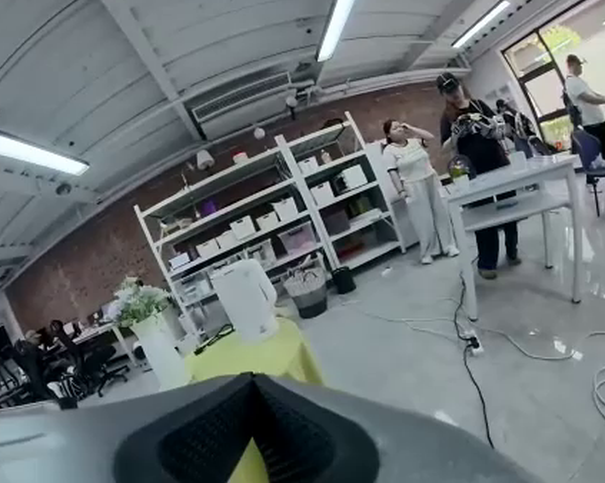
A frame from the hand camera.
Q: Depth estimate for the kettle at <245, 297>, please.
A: 0.60 meters
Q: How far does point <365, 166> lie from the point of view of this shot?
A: 2.85 meters
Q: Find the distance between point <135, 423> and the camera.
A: 0.04 meters
